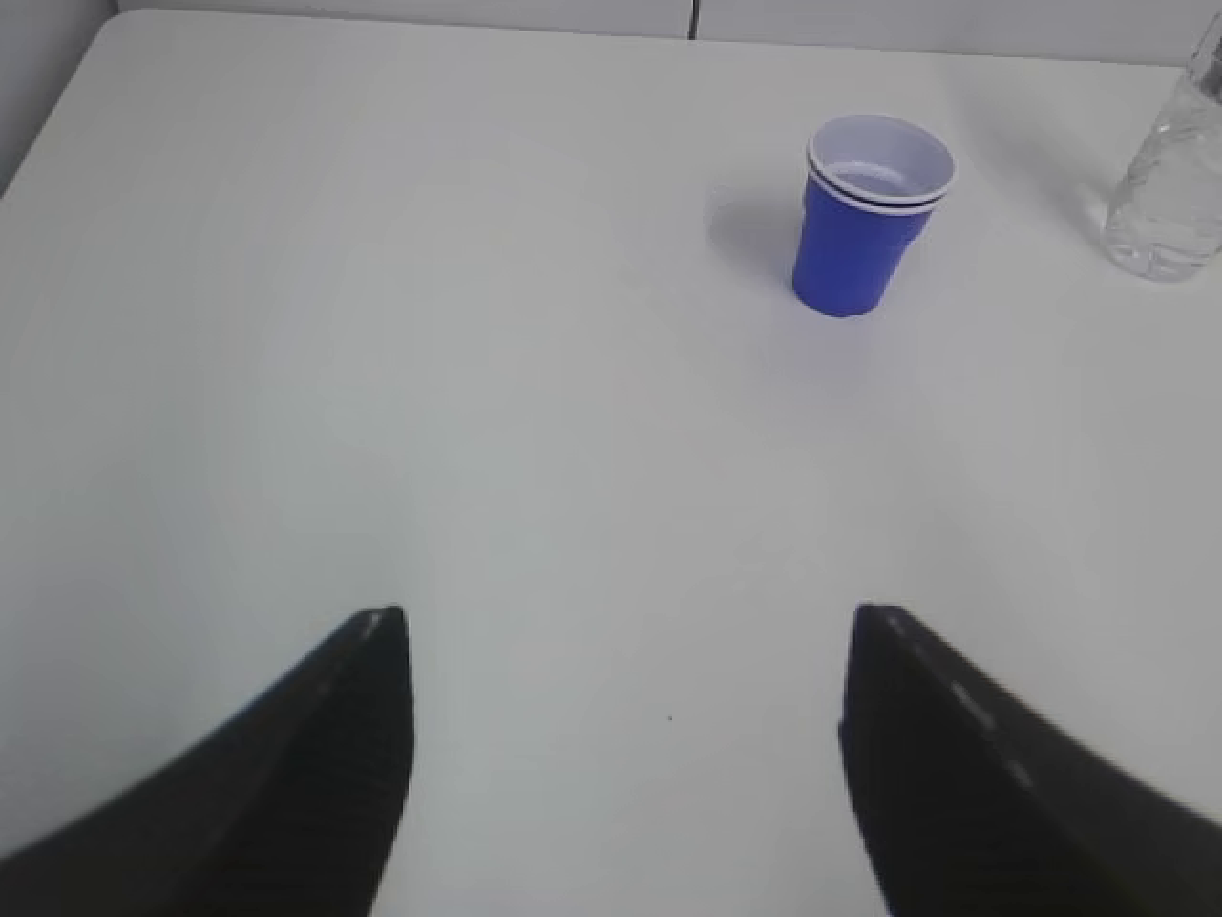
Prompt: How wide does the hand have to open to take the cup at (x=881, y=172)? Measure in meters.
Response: 0.060 m

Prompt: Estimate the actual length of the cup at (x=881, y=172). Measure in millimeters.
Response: 105 mm

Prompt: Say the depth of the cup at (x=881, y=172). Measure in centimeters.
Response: 51.4 cm

